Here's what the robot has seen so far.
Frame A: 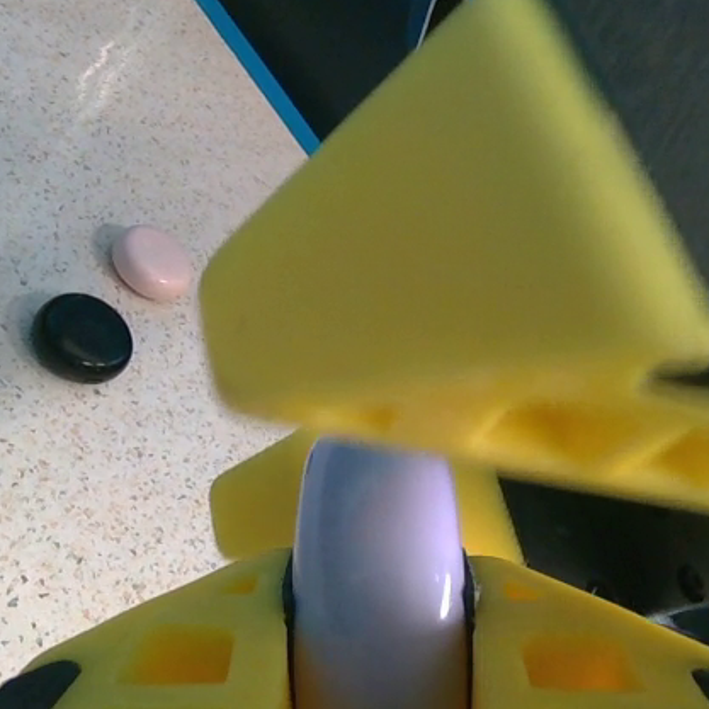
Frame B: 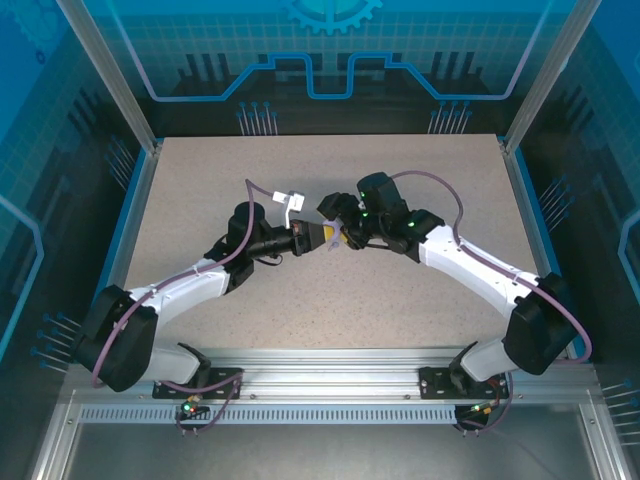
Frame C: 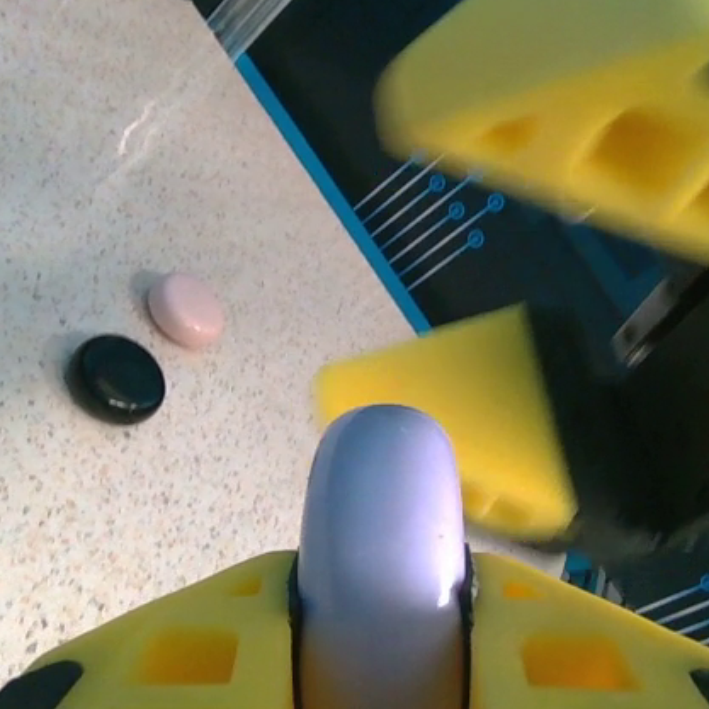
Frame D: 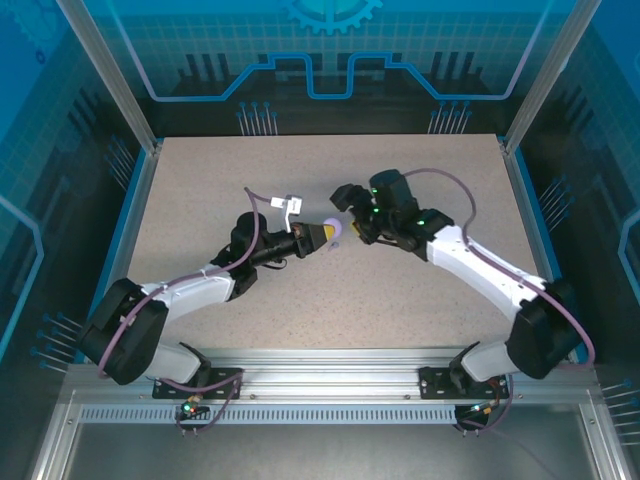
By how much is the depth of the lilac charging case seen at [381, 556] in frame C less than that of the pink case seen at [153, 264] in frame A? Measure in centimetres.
31.4 cm.
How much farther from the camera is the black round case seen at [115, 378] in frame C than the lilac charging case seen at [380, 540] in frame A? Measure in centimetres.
24.8 cm.
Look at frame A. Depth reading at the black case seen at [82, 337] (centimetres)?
32.1 cm.
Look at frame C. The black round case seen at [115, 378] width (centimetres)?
4.8 cm.
